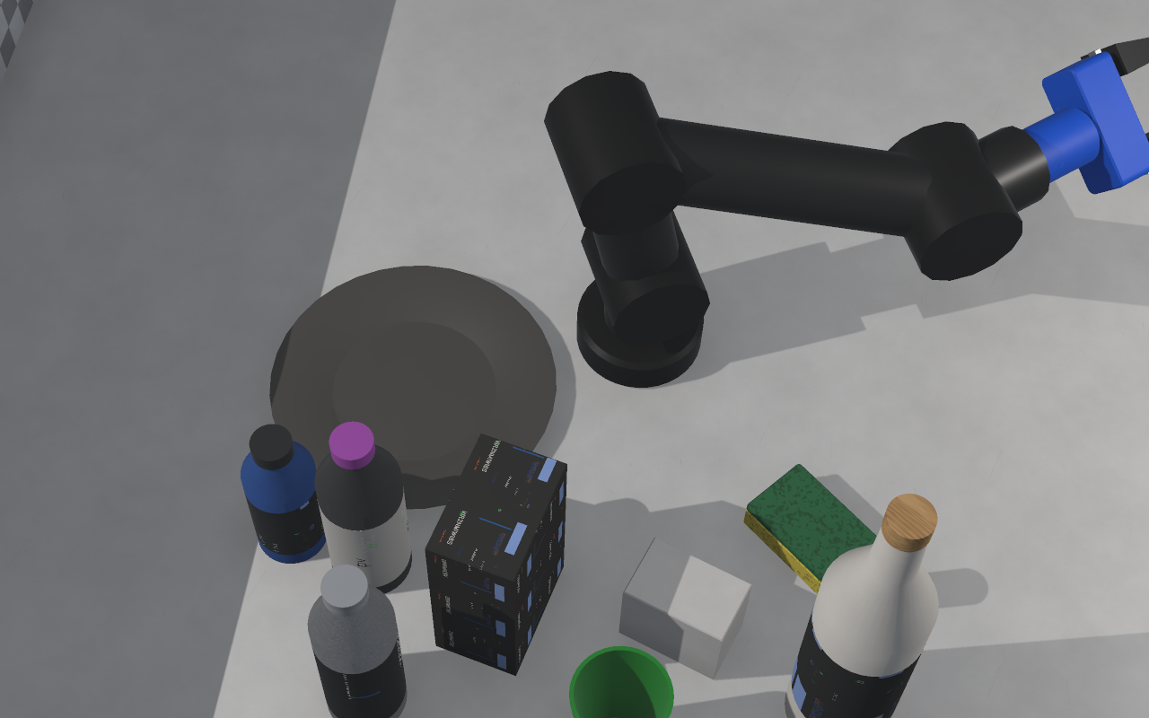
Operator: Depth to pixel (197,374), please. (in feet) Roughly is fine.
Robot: The camera is separated from pixel (197,374) by 5 feet.
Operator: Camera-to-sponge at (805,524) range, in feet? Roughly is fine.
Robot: The sponge at (805,524) sits 4 feet from the camera.
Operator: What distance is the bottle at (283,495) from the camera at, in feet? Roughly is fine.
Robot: The distance between the lens and the bottle at (283,495) is 4 feet.
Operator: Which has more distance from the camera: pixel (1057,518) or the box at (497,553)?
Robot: Given the box at (497,553) and pixel (1057,518), the farther one from the lens is pixel (1057,518).
